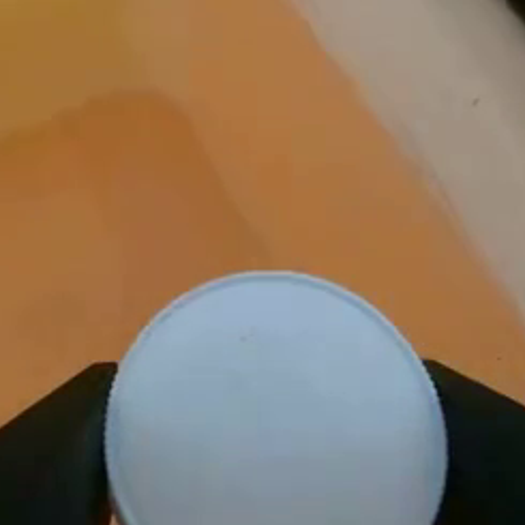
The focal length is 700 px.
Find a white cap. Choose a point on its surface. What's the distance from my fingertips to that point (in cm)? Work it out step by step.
Where the fingertips would meet: pixel (258, 388), depth ≈ 10.9 cm
White cap: pixel (277, 427), depth ≈ 9.1 cm
Forward = object depth - fingertip depth = 9.1 - 10.9 = -1.8 cm
Right of the fingertips ≈ 0.1 cm
Down from the fingertips ≈ 0.2 cm
Total distance = sqrt(forward^2 + right^2 + down^2) = sqrt((-1.8)^2 + 0.1^2 + 0.2^2) = 1.8 cm
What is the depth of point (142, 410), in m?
0.093
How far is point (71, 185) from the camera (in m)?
0.202
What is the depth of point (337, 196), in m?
0.203
